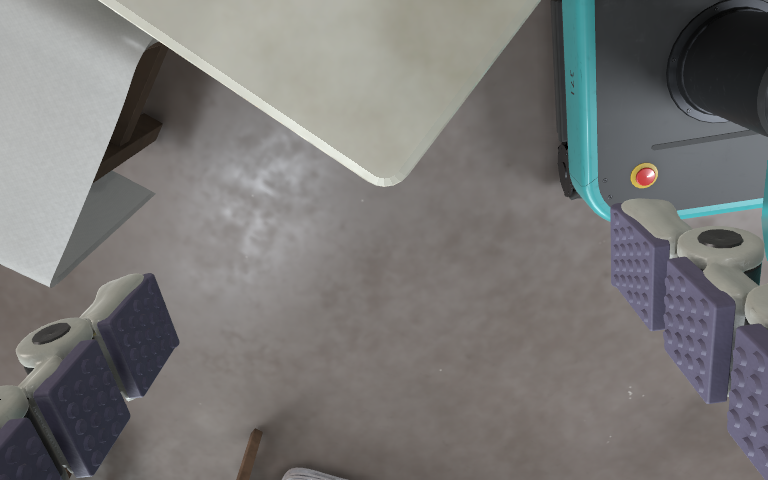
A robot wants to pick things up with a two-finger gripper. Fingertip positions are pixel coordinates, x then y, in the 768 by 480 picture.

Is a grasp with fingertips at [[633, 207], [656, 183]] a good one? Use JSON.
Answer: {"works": false, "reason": "misses"}

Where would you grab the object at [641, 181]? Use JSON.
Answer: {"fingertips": [[632, 187], [656, 163]]}

